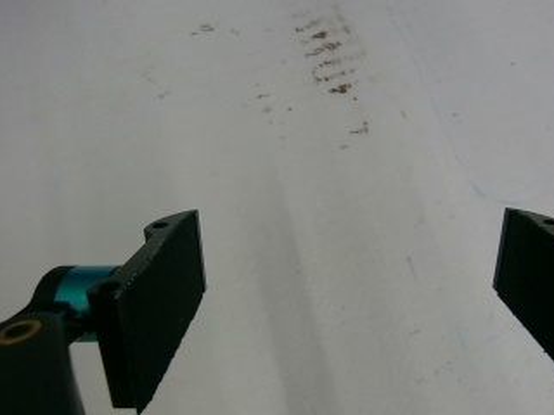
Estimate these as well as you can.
Need depth of the bare white sheet at [350, 215] from the camera.
Answer: 23.8 centimeters.
Find the distance between the surface at [85, 85] and the camera.
Answer: 25.2 centimeters.
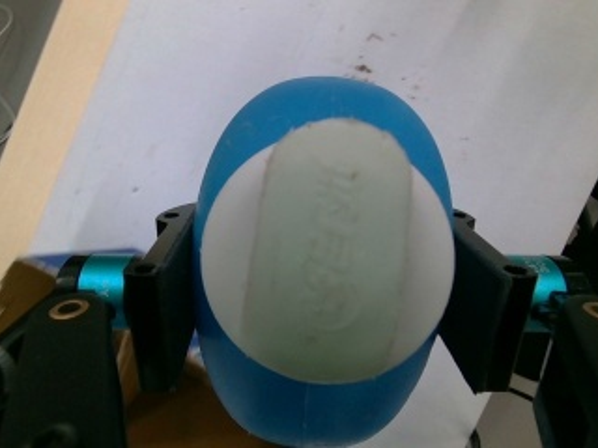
Need depth of the oval white cap at [327, 252] from the camera.
Answer: 6.8 centimeters.
Find the distance between the surface at [301, 178] and the camera.
Answer: 6.8 centimeters.
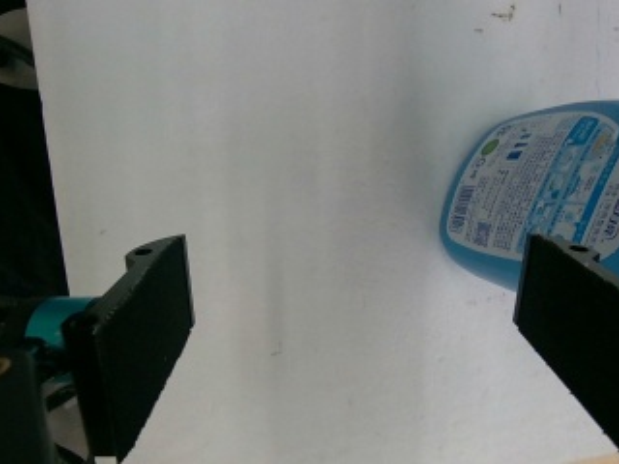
Need depth of the surface at [134, 379] from the camera.
Answer: 7.5 centimeters.
Find the distance between the surface at [443, 198] and the camera.
Answer: 23.6 centimeters.
